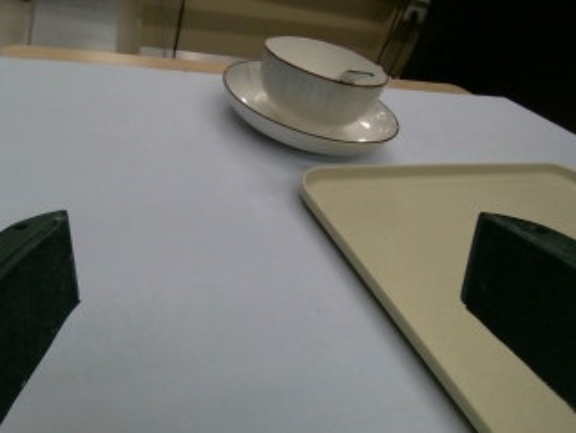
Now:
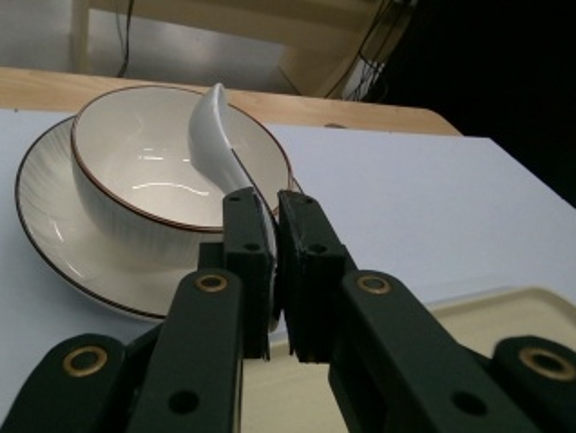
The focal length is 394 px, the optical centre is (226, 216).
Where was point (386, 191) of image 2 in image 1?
[431, 119]
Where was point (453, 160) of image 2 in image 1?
[477, 107]
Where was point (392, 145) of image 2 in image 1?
[429, 97]
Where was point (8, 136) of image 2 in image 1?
[189, 82]
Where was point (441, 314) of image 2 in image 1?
[483, 169]
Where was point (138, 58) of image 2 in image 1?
hidden
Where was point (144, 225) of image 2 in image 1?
[321, 84]
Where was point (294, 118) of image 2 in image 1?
hidden
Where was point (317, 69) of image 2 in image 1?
hidden
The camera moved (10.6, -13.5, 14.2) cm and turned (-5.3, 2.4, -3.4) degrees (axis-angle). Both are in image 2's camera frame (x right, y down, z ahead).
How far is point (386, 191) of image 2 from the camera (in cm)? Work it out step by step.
In image 1: (431, 119)
Lens distortion: small
Without the rotation = (431, 119) rotated by (5.3, -2.4, 3.4) degrees = (422, 94)
Disparity in y = 94 - 191 = -97 px
Pixels from centre = 94 - 216 = -122 px
Depth = (focal length * move down - pixels from centre * move ahead) / disparity = (394 * (-13.5) - (-122) * 14.2) / (-97) = (-5319 - (-1732.4)) / (-97) = -3586.6 / (-97) = 37.0 cm
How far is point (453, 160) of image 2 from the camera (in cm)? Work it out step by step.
In image 1: (477, 107)
Lens distortion: small
Without the rotation = (477, 107) rotated by (5.3, -2.4, 3.4) degrees = (468, 85)
Disparity in y = 85 - 160 = -75 px
Pixels from centre = 85 - 216 = -131 px
Depth = (focal length * move down - pixels from centre * move ahead) / disparity = (394 * (-13.5) - (-131) * 14.2) / (-75) = (-5319 - (-1860.2)) / (-75) = -3458.8 / (-75) = 46.1 cm
